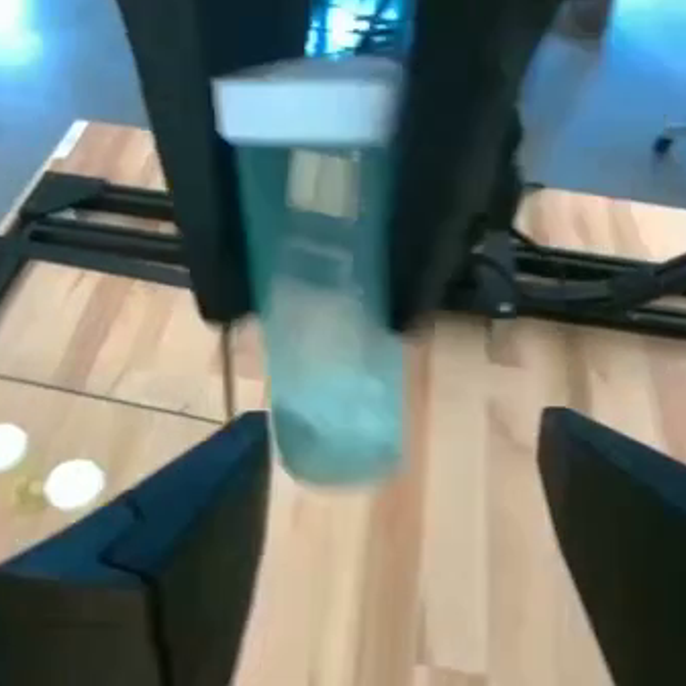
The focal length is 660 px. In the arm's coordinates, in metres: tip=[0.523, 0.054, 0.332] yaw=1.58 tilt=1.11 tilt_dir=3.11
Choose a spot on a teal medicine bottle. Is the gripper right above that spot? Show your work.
Teal medicine bottle: pixel (327, 339)
Spot straight below the gripper: (404, 440)
Gap right in the picture ≈ -0.014 m
Gap up in the picture ≈ 0.002 m
Picture right, in the arm's axes = (cos(yaw), sin(yaw)) = (cos(1.58), sin(1.58)) = (-0.009, 1.000)
Picture up, in the arm's axes = (-sin(yaw), cos(yaw)) = (-1.000, -0.009)
Move = gap right × picture right + gap up × picture up = -0.014 × (-0.009, 1.000) + 0.002 × (-1.000, -0.009) = (-0.002, -0.014) m
Target = tip + move = (0.523, 0.054) + (-0.002, -0.014) = (0.521, 0.040) m
Length of the move = √((-0.002)² + (-0.014)²) = 0.014 m
Lined up (within 0.02 m)? 0.014 < 0.02, so yes
